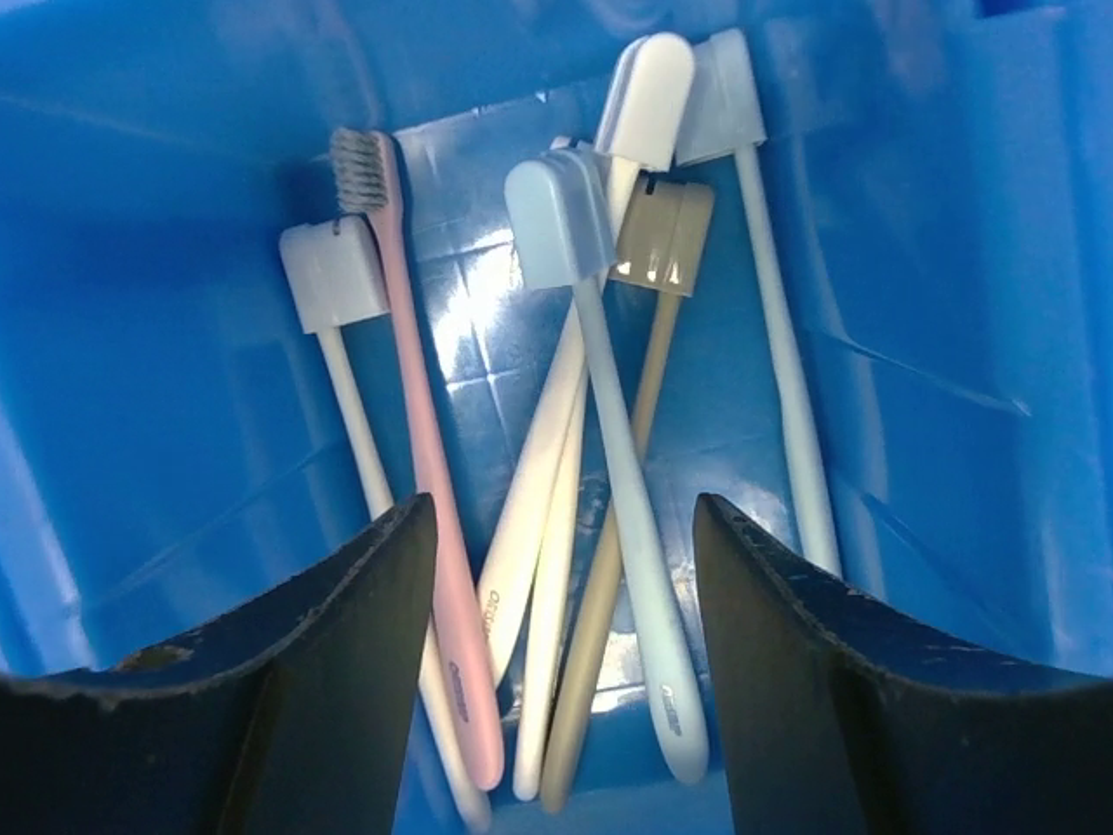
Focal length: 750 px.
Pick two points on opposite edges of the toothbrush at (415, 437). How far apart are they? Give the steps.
True span ≈ 18.0 cm
Edges: (359, 132), (480, 789)
Apparent span = √((480 − 359)² + (789 − 132)²) = 668 px
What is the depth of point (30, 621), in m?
0.109
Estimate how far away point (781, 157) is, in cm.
17.7
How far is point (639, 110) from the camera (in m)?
0.156
